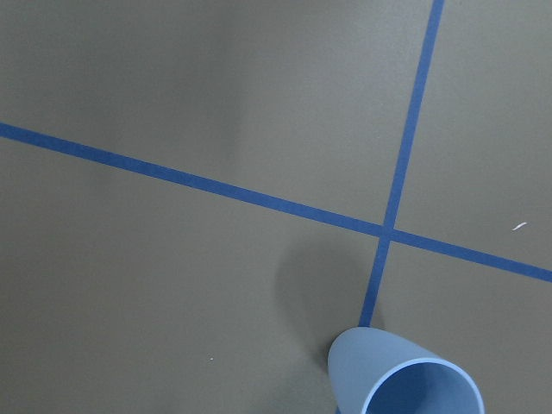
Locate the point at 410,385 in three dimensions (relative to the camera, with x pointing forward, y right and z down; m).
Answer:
(0.303, 0.101, 0.133)

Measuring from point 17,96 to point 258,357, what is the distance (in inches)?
10.68

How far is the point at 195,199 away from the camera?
0.316 meters

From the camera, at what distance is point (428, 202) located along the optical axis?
34.4 centimetres

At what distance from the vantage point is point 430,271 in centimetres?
34.5

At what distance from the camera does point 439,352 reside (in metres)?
0.346

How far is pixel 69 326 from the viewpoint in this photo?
302 mm

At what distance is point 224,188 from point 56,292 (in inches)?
5.84

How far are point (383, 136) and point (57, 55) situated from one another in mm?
263

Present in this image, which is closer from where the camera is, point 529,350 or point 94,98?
point 94,98

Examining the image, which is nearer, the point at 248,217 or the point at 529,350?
the point at 248,217

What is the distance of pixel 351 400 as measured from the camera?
242mm

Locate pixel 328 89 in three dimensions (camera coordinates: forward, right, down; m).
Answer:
(0.331, 0.043, -0.099)

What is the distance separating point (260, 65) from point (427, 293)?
237 mm

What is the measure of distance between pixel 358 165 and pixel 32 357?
29.3 cm

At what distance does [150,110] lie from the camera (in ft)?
1.019

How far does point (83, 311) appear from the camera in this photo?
30.3cm

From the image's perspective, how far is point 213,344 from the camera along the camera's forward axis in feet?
1.042

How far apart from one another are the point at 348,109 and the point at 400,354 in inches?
7.62

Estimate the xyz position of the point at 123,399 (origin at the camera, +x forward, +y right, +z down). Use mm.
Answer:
(308, -117, 146)
